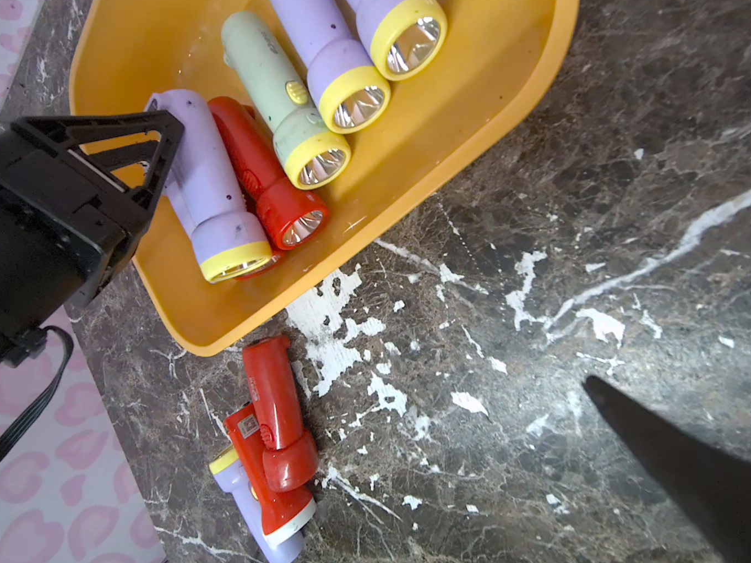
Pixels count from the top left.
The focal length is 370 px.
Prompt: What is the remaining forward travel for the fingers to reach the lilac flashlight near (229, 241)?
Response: 142 mm

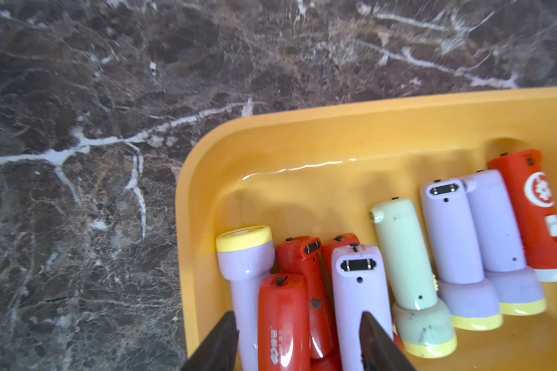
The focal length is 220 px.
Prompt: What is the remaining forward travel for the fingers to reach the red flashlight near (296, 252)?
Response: 77 mm

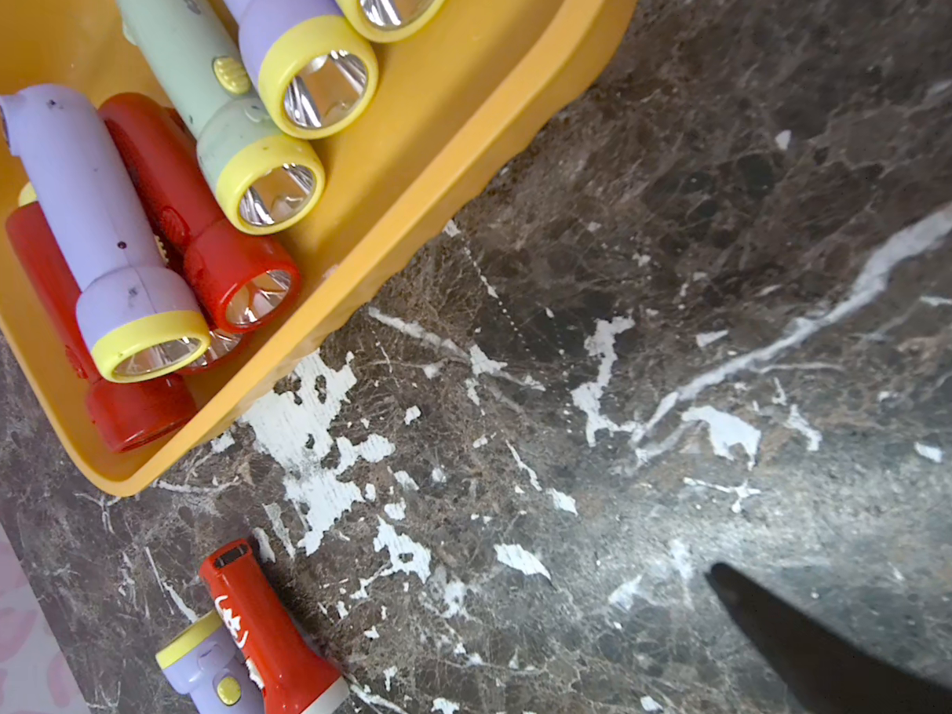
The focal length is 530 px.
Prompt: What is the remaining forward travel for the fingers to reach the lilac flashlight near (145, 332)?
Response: 130 mm

